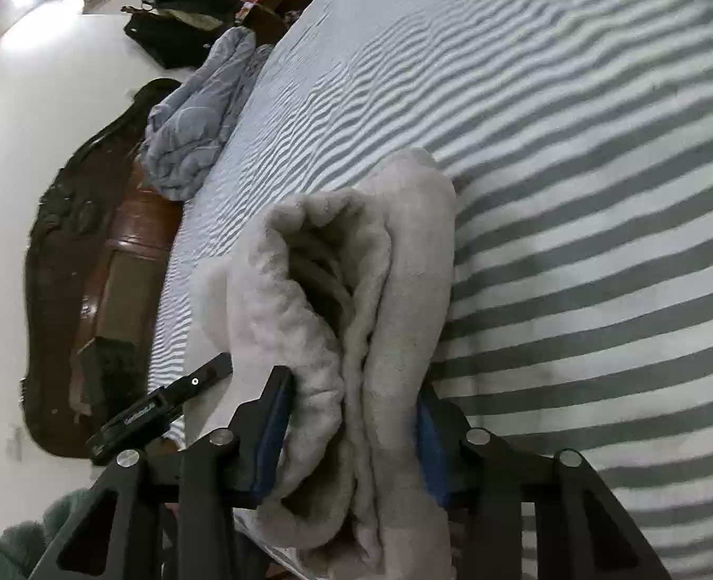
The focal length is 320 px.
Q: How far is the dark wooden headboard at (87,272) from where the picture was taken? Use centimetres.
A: 109.1
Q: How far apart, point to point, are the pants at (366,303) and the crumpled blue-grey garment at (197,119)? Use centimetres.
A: 107.6
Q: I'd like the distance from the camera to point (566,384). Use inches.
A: 3.9
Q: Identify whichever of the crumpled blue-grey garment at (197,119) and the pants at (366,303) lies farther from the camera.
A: crumpled blue-grey garment
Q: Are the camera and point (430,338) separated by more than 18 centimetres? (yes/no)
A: No
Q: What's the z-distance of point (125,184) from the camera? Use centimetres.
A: 127.6
